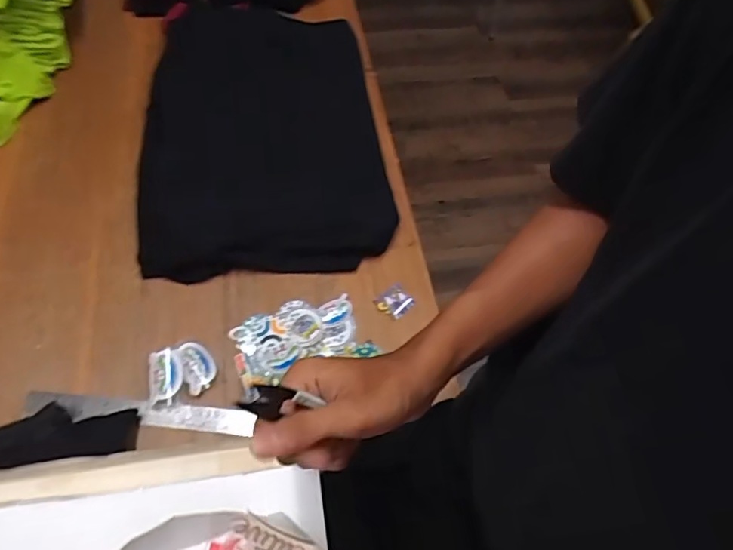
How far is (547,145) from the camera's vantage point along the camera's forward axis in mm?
2012

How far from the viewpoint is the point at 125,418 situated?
26.43 inches

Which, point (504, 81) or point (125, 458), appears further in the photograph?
point (504, 81)

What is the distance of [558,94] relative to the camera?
84.44 inches

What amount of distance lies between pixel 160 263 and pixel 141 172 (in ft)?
0.527

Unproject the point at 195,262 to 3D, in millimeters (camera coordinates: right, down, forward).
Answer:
(-244, -19, 767)

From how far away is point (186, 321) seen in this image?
736 millimetres

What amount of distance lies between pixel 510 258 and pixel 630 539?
21.7 centimetres

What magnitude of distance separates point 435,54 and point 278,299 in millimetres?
1760

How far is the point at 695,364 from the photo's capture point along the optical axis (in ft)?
1.355

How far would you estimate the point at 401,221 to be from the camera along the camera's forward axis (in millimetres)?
849

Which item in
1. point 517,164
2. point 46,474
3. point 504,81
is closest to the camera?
point 46,474

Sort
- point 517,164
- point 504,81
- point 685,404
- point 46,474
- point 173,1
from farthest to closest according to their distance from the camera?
1. point 504,81
2. point 517,164
3. point 173,1
4. point 46,474
5. point 685,404

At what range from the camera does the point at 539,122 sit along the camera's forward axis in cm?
208.0

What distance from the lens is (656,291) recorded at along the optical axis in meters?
0.421

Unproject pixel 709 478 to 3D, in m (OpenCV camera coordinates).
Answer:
(0.241, 0.142, 0.391)

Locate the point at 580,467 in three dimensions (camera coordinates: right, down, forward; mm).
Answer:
(162, 145, 421)

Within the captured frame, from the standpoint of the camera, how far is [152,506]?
0.495m

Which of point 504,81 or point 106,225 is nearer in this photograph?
point 106,225

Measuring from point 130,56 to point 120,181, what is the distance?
327mm

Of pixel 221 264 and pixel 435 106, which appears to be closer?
pixel 221 264

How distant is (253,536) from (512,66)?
2.299m

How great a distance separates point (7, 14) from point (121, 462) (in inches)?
29.72
